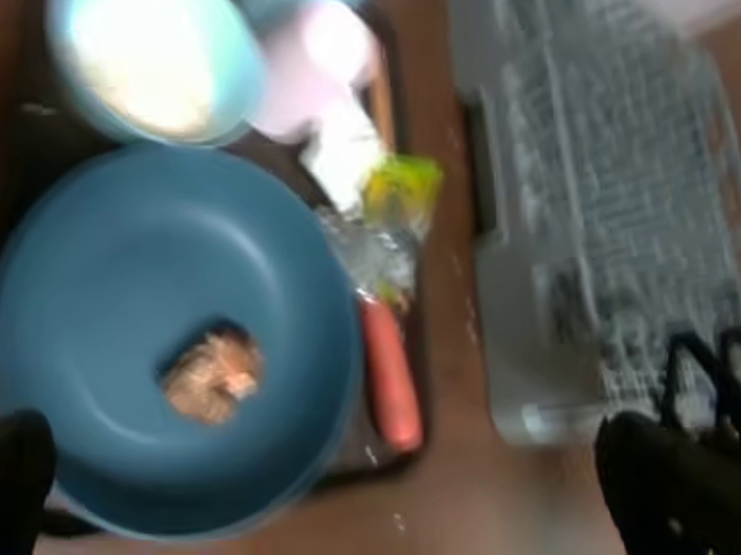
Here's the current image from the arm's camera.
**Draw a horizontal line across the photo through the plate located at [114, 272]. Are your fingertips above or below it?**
below

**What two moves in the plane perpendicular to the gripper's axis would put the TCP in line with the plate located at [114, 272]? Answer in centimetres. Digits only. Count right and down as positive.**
(-12.0, 8.5)

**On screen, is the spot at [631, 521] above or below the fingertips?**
below

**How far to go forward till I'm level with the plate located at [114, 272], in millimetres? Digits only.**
207

